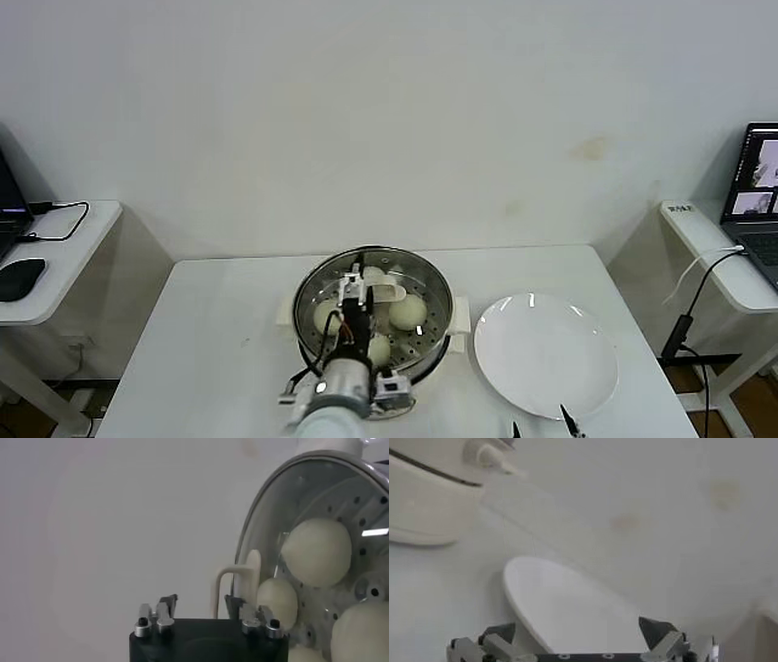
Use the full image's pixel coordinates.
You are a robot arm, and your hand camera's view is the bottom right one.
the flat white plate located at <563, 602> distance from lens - 43 cm
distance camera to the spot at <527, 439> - 70 cm
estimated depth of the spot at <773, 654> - 74 cm
